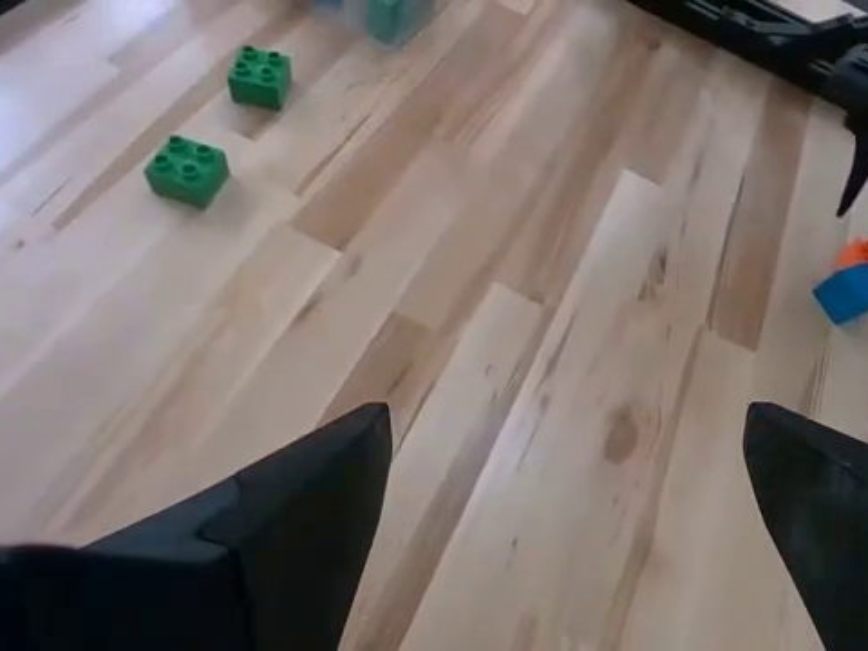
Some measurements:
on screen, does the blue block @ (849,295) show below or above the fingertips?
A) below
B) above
B) above
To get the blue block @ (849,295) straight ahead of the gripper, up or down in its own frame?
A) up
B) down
B) down
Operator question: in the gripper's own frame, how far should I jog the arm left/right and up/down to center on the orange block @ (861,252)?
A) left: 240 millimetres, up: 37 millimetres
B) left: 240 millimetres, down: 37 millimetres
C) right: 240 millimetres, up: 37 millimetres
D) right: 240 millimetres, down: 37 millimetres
D) right: 240 millimetres, down: 37 millimetres
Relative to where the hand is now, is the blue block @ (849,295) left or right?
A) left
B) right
B) right
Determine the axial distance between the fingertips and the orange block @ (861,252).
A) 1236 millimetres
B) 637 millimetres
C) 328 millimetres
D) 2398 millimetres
C) 328 millimetres
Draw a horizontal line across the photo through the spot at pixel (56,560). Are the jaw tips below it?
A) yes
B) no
B) no
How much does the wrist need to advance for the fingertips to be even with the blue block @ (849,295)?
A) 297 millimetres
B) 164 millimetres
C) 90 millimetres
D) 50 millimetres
A) 297 millimetres
